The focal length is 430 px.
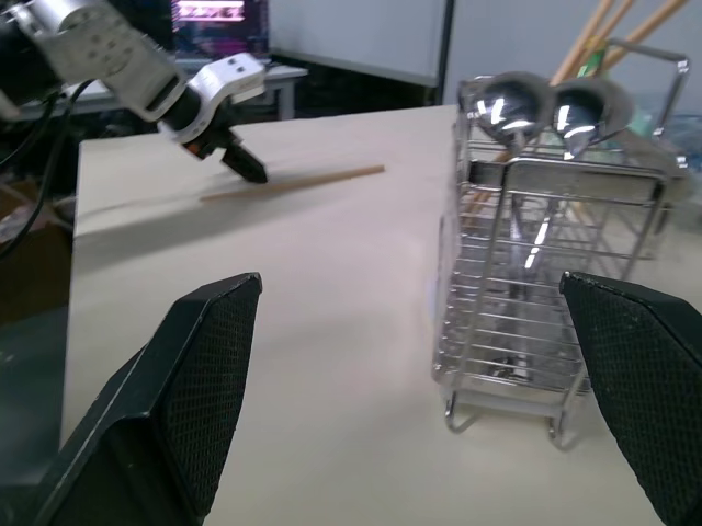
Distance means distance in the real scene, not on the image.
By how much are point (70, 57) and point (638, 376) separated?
1.321ft

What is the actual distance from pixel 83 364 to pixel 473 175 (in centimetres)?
25.5

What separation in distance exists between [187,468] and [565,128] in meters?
0.232

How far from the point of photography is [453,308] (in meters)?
0.216

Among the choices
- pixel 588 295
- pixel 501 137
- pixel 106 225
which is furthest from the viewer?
pixel 106 225

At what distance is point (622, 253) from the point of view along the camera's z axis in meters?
0.184

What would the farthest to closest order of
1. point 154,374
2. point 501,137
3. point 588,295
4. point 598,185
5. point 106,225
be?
point 106,225 → point 501,137 → point 598,185 → point 588,295 → point 154,374

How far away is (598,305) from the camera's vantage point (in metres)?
0.086

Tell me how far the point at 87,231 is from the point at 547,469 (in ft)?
1.378

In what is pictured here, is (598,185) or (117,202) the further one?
(117,202)

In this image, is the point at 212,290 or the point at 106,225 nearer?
the point at 212,290

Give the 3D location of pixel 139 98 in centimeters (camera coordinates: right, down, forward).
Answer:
(-18.5, -14.8, 37.9)

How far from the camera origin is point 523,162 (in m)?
0.164

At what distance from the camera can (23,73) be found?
0.314 m

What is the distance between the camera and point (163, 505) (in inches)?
2.40

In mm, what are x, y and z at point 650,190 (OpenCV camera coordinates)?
(117, -29, 164)

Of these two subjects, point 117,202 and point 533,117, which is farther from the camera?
point 117,202

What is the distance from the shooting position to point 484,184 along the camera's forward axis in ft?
0.566

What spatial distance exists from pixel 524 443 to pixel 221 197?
1.253 ft

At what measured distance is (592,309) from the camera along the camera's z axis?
0.089 m

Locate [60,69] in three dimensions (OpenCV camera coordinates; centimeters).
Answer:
(-22.0, -15.0, 32.6)

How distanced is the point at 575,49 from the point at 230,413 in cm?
34.7

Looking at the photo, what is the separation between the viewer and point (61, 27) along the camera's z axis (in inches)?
12.12
